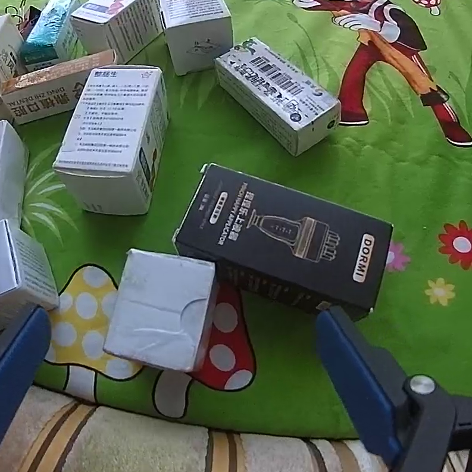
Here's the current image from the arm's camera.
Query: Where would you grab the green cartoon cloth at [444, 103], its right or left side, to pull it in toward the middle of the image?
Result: Left
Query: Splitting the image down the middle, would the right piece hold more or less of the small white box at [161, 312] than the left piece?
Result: Less
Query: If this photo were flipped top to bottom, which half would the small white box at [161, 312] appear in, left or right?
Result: Left
